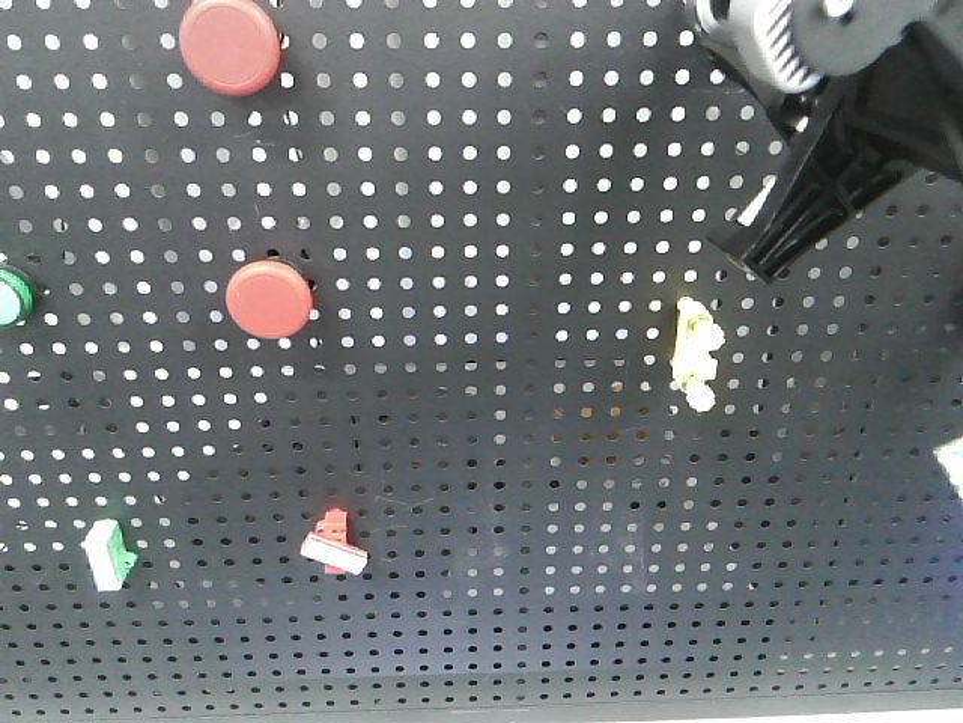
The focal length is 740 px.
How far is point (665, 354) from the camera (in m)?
0.389
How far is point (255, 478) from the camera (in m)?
0.412
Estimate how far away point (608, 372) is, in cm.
39.5
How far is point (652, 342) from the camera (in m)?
0.388
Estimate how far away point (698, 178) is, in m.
0.351
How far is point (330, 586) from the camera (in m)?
0.451
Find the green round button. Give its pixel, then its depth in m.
(17, 298), 0.345 m
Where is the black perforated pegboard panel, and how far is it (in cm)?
(354, 353), 38.2 cm
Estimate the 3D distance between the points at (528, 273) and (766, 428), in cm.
16.6
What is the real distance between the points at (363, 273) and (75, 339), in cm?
14.9
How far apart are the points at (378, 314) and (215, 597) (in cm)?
21.6
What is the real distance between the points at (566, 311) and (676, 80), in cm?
11.9
